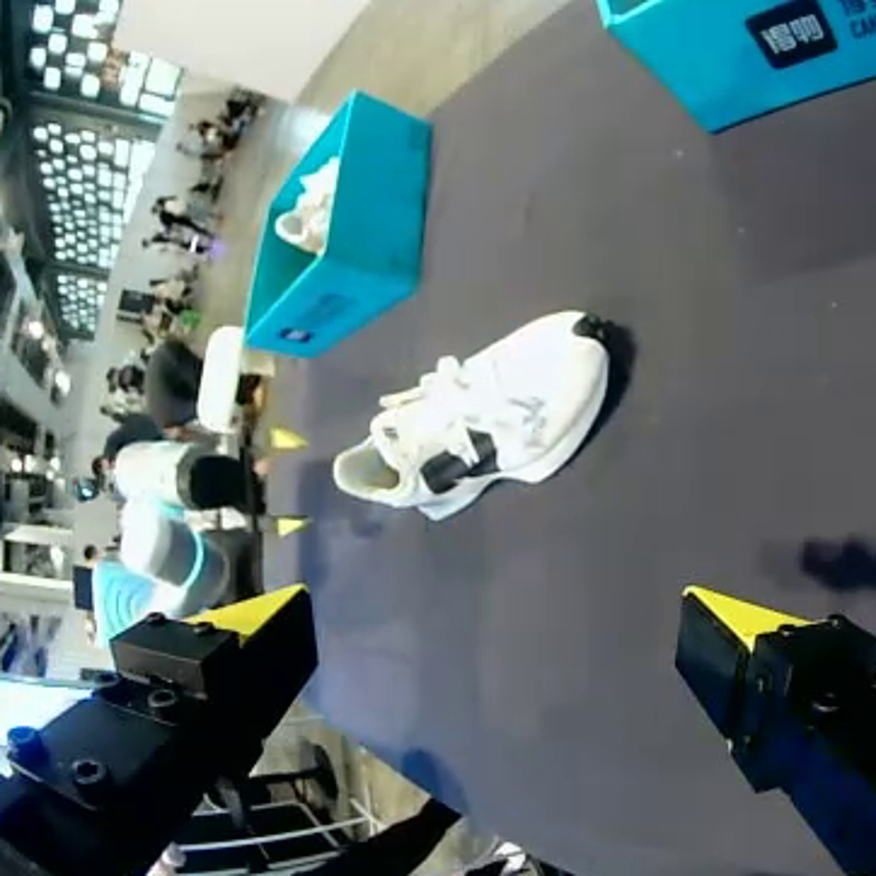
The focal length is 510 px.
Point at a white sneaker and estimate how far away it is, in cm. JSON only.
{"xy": [480, 410], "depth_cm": 38.6}
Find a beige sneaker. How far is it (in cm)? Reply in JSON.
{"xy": [310, 211], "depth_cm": 74.9}
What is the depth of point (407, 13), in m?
3.123
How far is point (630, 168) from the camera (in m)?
0.410
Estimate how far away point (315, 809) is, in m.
2.448
